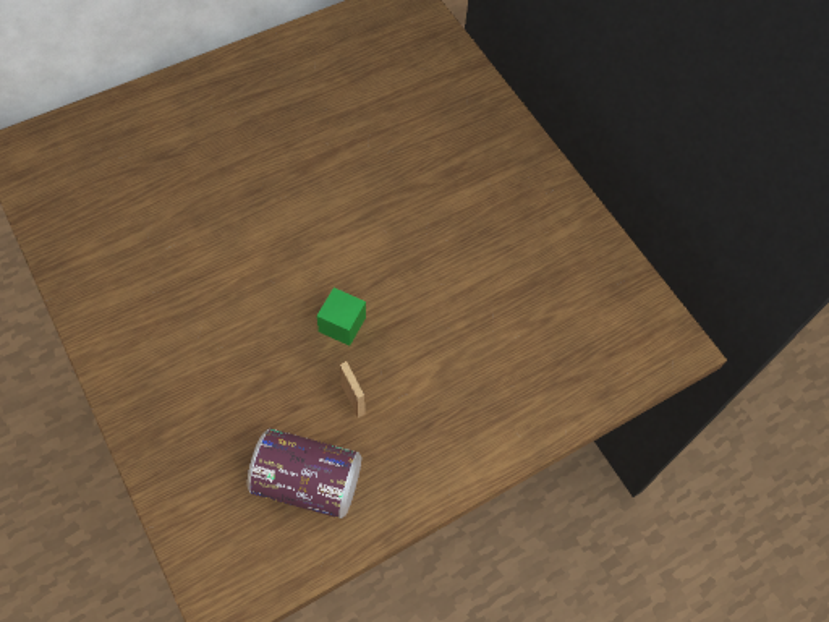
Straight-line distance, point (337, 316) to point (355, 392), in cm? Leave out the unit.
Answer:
11.0
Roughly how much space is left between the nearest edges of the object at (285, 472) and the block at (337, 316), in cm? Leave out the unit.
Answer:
14.1
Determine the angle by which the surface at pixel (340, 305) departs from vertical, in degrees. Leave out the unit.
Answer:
90
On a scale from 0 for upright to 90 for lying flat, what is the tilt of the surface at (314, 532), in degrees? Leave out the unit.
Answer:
90
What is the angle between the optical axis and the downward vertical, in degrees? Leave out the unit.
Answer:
28
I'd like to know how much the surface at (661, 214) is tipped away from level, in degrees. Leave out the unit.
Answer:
90
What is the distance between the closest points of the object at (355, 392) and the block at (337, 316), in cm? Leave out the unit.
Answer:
4.8
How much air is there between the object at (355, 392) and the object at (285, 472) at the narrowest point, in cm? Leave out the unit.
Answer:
5.4
